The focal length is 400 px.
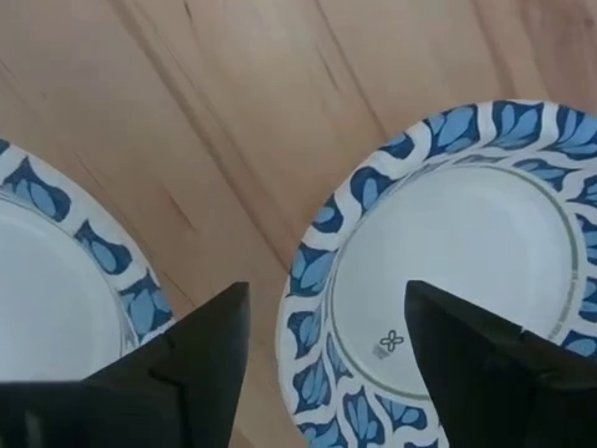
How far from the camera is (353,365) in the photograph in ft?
0.67

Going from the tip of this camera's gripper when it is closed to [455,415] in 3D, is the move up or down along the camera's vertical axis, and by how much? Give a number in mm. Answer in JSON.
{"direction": "down", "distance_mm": 20}

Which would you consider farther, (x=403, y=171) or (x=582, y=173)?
(x=582, y=173)

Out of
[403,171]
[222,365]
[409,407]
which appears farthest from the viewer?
[409,407]

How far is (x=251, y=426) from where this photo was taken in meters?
0.21

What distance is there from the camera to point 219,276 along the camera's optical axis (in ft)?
0.62

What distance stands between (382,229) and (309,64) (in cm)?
8.3

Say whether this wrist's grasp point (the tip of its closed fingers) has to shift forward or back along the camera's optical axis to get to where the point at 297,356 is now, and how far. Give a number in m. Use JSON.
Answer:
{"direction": "forward", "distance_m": 0.046}

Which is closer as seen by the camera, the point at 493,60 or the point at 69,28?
the point at 69,28

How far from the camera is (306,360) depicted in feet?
0.52

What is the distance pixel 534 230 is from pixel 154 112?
0.19 meters

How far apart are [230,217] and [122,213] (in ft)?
0.15

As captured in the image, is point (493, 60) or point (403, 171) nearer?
point (403, 171)

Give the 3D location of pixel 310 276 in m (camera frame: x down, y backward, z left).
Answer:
(0.019, -0.148, -0.004)

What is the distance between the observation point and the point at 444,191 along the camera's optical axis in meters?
0.20

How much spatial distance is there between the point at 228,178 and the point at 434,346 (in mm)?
118

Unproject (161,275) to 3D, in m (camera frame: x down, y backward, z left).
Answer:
(0.024, -0.184, 0.063)

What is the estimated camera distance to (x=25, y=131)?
0.524 feet

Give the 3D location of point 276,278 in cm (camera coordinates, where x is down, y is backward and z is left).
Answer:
(2.6, -19.3, 1.1)

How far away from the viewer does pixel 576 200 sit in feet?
0.61

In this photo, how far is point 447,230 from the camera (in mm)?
202

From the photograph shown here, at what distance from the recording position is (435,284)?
0.21 metres

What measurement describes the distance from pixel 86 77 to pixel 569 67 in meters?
0.22

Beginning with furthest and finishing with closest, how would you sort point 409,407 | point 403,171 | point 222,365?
point 409,407 > point 403,171 > point 222,365

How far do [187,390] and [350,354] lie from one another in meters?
0.16

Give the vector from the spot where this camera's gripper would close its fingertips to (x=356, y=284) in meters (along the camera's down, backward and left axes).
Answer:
(0.011, -0.090, -0.020)

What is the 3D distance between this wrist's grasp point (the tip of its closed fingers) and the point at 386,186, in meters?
0.05
